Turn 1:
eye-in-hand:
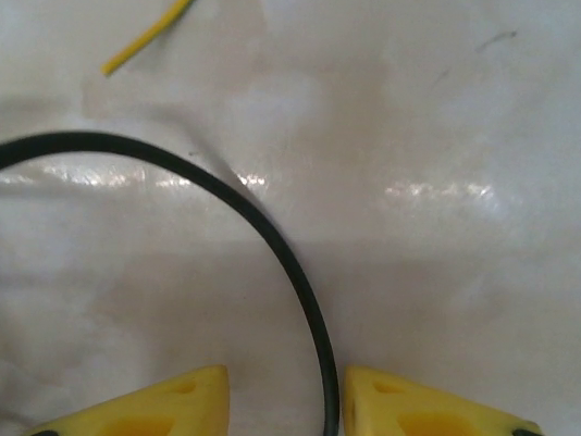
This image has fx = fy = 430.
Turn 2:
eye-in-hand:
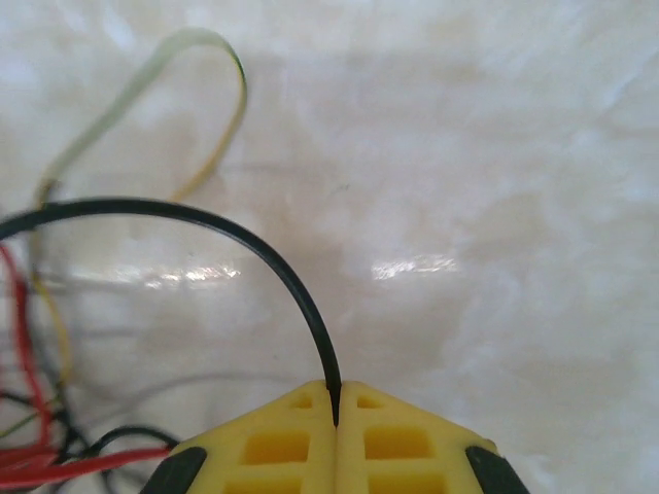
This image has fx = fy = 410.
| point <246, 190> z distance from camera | 14.9 cm |
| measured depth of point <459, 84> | 14.9 cm |
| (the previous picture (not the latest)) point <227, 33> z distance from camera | 8.0 cm |
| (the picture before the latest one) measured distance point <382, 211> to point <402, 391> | 3.4 cm |
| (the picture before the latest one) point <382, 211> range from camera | 8.6 cm |
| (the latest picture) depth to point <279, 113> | 14.6 cm |
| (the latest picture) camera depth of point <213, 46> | 14.2 cm |
